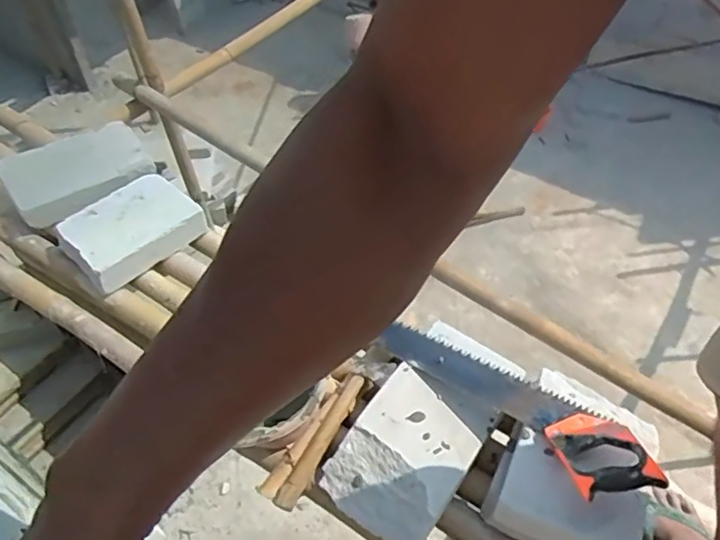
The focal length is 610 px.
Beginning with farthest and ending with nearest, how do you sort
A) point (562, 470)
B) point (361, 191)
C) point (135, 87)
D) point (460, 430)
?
point (135, 87) > point (460, 430) > point (562, 470) > point (361, 191)

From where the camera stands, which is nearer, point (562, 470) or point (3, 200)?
point (562, 470)

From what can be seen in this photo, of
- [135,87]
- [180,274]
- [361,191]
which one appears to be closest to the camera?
[361,191]

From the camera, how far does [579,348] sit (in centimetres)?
125.8

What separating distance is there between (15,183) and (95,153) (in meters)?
0.18

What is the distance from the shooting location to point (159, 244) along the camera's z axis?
1.27 metres

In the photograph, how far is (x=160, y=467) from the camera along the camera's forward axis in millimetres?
283

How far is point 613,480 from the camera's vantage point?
2.801ft

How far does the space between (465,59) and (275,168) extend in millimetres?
105

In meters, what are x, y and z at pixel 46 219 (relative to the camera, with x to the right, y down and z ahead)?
(-0.688, -0.112, 1.334)

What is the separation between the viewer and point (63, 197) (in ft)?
4.38

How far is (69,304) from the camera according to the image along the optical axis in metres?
1.21

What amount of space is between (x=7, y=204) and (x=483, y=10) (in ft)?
4.59

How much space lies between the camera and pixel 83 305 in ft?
3.97

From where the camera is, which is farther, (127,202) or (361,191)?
(127,202)

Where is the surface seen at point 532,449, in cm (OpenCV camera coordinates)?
(26.6, 27.7, 93.7)

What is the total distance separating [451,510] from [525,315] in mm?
421

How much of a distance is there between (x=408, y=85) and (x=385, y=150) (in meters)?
0.03

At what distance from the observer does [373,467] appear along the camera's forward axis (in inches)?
39.39

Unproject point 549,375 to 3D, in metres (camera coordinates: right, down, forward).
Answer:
(0.331, 0.183, 1.059)

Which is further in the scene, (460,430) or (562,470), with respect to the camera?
(460,430)

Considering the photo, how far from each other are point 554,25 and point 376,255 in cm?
12.3

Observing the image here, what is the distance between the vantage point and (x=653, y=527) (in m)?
0.95
